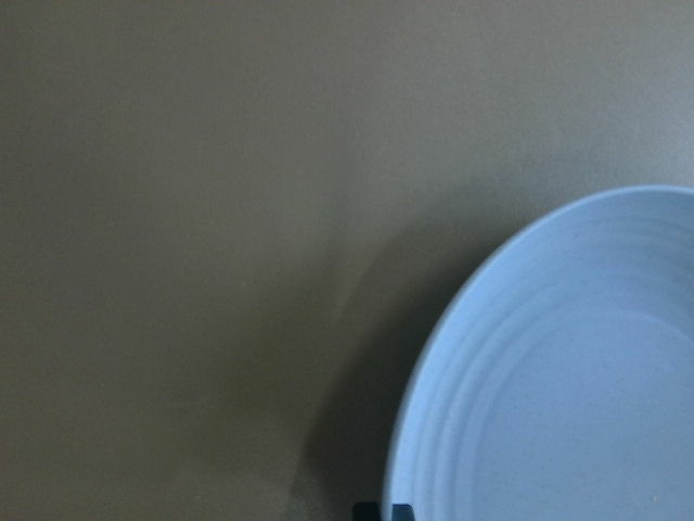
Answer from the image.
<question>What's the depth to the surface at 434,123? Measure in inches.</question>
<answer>7.3 inches</answer>
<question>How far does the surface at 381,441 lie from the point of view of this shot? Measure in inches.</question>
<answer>7.1 inches</answer>
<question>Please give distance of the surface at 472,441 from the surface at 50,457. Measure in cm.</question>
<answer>13.5 centimeters</answer>
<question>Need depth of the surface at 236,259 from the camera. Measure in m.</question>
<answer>0.164 meters</answer>
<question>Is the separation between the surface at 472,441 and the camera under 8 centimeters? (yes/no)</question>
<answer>no</answer>
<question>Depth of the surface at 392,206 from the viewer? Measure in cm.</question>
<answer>18.0 centimeters</answer>
